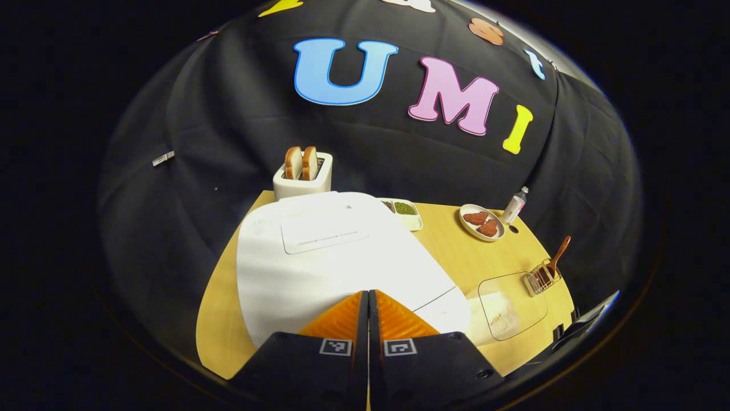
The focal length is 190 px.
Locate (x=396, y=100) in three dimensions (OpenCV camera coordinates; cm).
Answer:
(9.7, -38.9, 47.7)

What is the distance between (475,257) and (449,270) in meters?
0.118

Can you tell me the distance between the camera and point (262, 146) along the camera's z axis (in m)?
0.526

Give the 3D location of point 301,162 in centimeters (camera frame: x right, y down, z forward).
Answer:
(-15.2, -12.5, 39.9)

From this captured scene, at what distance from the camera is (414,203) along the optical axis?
0.687 m

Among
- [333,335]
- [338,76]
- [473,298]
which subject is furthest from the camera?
[338,76]

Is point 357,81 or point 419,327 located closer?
point 419,327

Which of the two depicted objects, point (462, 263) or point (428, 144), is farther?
point (428, 144)

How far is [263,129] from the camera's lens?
48.6 centimetres

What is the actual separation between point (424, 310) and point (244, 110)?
71.5 centimetres

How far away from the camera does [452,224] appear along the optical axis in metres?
0.585

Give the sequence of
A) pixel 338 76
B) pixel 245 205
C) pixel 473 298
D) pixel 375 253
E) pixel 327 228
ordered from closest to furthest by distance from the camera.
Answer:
pixel 375 253 → pixel 327 228 → pixel 473 298 → pixel 338 76 → pixel 245 205

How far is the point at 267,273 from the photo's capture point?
0.507 feet

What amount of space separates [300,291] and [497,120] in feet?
2.619

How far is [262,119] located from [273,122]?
0.044 metres

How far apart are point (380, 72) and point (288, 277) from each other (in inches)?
24.43

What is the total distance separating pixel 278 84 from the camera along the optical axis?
0.395m

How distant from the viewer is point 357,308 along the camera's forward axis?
0.376 ft

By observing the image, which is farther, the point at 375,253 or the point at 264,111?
the point at 264,111

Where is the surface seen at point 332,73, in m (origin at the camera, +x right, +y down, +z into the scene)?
(-0.102, -0.465, 0.401)

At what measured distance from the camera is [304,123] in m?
0.505

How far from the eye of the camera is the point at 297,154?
1.260ft

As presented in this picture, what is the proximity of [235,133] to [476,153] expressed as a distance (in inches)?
34.49
